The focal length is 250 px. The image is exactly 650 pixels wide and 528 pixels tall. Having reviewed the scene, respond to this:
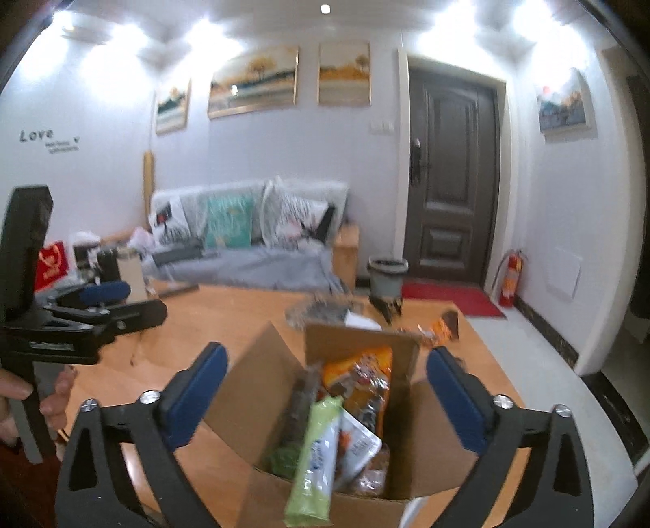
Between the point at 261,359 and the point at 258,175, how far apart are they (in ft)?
6.122

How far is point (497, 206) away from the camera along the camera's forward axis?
1.796 metres

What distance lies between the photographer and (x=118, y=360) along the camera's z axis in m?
0.396

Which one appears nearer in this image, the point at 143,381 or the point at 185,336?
the point at 143,381

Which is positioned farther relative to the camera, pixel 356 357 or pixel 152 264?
pixel 152 264

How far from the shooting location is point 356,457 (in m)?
0.167

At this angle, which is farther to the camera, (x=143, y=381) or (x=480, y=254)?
(x=480, y=254)

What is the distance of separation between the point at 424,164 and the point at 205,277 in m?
1.852

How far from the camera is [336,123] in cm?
162.7

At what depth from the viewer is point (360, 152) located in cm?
168.5

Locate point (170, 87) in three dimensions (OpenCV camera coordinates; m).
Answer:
(-1.512, -1.865, 1.572)

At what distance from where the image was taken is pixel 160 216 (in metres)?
1.803

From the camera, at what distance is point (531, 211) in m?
1.447

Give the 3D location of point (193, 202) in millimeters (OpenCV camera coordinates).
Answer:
(-1094, -619, 1821)

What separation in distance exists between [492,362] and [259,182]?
5.996 feet

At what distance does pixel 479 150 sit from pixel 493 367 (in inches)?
81.76

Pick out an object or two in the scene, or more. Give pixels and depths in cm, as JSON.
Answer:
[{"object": "open cardboard box", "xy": [260, 390], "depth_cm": 23.0}, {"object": "orange bag", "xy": [362, 378], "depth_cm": 23.3}, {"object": "light green pack", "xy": [317, 459], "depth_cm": 16.1}, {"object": "white pouch", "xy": [358, 447], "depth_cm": 17.5}, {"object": "wooden table", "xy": [228, 309], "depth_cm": 66.7}]

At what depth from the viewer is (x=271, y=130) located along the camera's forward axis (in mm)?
1693
